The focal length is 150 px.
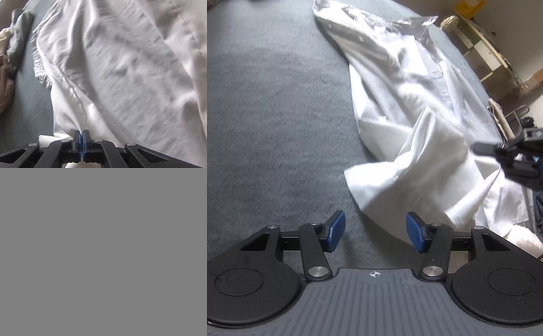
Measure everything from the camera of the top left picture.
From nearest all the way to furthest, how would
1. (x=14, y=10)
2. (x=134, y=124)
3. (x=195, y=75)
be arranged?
1. (x=195, y=75)
2. (x=134, y=124)
3. (x=14, y=10)

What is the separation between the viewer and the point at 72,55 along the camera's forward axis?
29.4 centimetres

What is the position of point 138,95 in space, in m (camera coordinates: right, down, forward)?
(0.048, 0.015, 0.202)

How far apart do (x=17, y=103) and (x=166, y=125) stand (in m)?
0.501

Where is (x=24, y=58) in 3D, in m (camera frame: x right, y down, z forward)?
(-0.290, -0.101, 0.503)

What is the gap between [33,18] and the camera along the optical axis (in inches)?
21.67

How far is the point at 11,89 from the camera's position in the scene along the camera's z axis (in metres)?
0.523

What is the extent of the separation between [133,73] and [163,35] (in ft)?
0.231

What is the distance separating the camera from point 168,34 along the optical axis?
18.7 cm

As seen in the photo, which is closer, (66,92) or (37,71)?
(66,92)

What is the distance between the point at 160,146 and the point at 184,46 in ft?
0.425

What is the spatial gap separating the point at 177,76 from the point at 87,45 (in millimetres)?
178

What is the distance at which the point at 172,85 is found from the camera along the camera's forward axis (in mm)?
174

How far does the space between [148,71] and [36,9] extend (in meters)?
0.592

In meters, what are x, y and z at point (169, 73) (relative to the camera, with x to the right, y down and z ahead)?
(0.084, -0.015, 0.179)

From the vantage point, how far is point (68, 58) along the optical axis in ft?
0.965

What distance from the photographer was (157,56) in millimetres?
192

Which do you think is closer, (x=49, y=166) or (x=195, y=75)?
(x=49, y=166)

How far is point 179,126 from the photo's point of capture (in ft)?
0.523

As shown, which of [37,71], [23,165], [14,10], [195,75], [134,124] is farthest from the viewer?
[14,10]

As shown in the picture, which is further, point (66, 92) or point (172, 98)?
point (66, 92)

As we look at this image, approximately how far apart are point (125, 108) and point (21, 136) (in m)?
0.382

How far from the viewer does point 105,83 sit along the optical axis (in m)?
0.239
